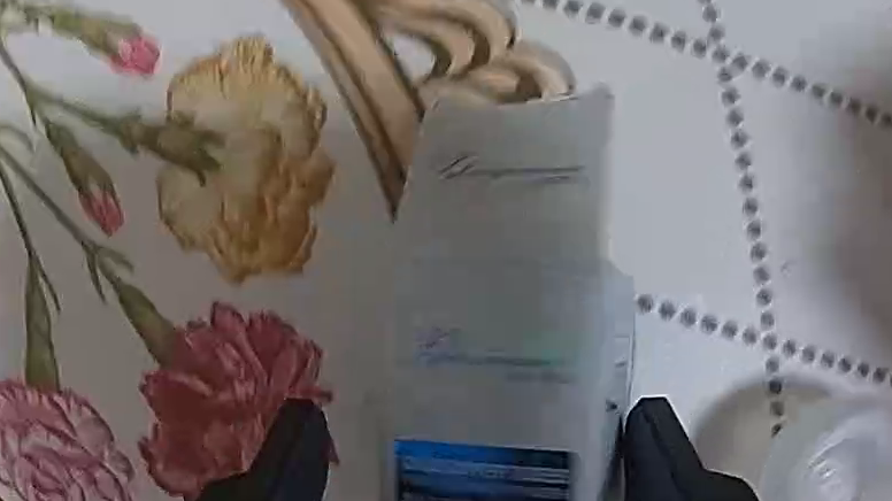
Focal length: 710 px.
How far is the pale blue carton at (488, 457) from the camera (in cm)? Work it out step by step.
Physical size ≈ 3.5 cm
Edge pixels: (387, 453), (615, 463)
Size in the image = √((615 − 387)² + (463 − 453)²) = 228 px
Distance from the camera = focal length × physical size / size in the image = 710 × 3.5 / 228 = 10.9 cm
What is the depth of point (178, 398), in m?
0.14
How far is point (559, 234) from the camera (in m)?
0.10
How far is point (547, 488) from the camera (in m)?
0.10
